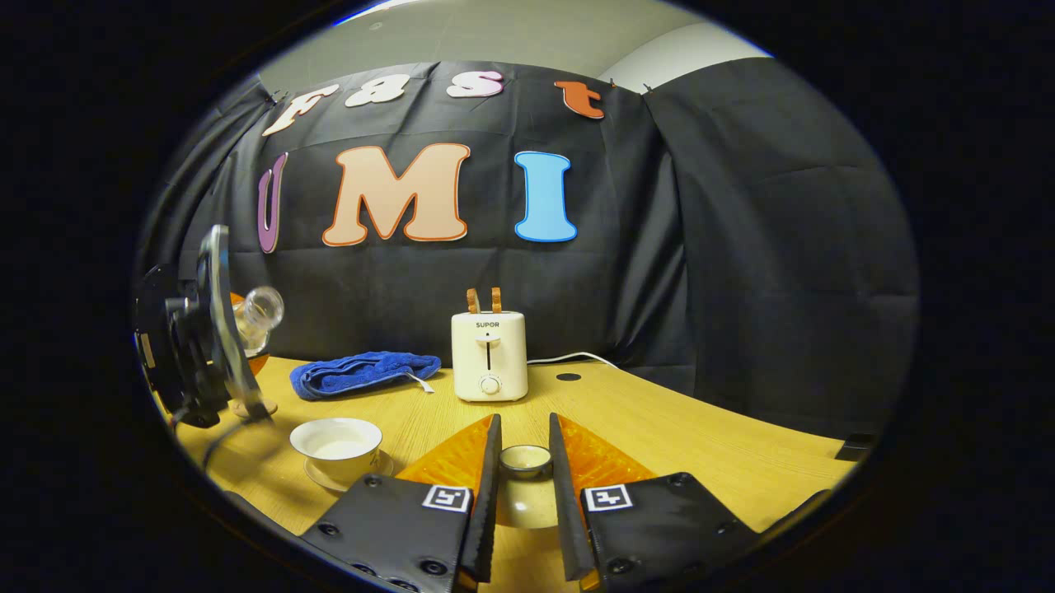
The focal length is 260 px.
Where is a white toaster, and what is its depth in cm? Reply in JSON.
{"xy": [489, 344], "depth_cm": 43.1}
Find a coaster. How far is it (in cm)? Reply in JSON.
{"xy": [386, 468], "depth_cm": 18.1}
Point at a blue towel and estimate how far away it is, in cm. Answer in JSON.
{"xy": [324, 380], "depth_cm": 36.4}
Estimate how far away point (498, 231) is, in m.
0.65
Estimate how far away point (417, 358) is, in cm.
58.8
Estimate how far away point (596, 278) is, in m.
0.69
